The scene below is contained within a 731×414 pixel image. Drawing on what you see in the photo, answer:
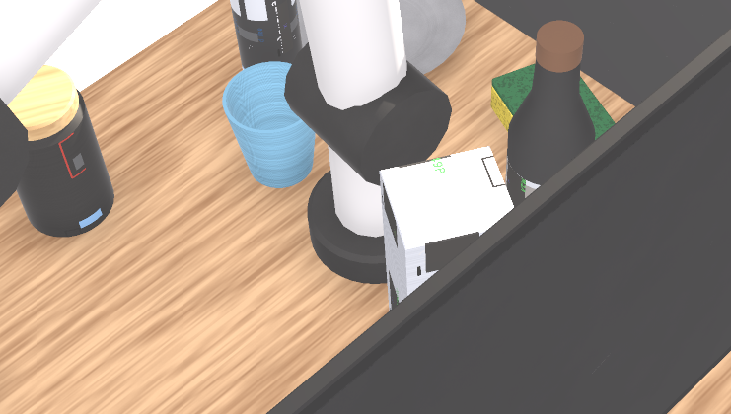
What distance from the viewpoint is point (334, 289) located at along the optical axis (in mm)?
1007

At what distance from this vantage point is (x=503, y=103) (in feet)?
3.534

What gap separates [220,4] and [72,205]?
28.1cm

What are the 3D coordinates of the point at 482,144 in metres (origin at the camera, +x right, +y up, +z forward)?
(0.097, 0.052, 1.087)

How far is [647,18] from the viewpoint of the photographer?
1.287m

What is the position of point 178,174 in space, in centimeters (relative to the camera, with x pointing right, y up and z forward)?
(-15.5, 2.6, 108.4)

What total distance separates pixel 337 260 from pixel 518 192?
0.152 m

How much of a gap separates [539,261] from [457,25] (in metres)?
0.647

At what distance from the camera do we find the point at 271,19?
1.044 metres

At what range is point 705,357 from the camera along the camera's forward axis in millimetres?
825

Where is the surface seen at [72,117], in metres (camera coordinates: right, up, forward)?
(-0.215, 0.066, 0.965)

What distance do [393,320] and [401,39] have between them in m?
0.407

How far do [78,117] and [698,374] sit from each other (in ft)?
1.570

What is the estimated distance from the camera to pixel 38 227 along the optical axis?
104.3 cm

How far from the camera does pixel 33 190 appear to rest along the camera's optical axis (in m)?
0.999

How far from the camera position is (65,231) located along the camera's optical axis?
40.84 inches

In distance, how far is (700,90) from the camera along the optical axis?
549 mm

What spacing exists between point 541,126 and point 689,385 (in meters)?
0.195
